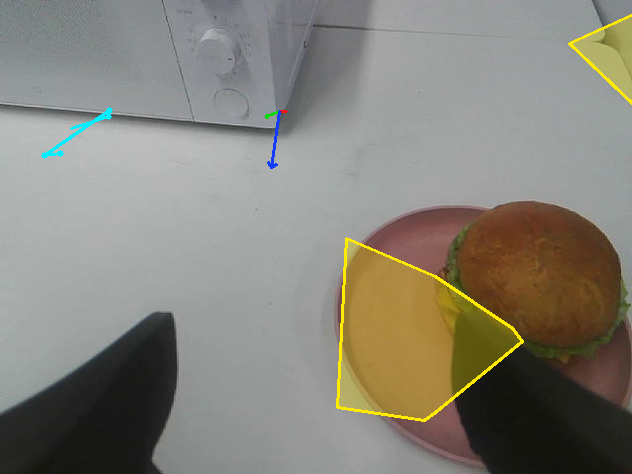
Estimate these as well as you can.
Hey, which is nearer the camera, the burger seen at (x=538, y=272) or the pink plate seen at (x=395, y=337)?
burger
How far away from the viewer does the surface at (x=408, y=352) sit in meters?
0.367
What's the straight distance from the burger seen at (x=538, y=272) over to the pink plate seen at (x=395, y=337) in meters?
0.124
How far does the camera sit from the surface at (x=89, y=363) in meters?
0.087
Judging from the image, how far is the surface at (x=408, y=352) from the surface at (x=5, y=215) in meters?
0.388
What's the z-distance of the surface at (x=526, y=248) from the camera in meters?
0.303
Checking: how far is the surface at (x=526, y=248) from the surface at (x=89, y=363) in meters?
0.273
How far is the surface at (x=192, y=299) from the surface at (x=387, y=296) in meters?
0.159
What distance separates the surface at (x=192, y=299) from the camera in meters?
0.404
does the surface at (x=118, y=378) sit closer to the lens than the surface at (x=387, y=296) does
Yes
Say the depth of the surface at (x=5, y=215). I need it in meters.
0.468
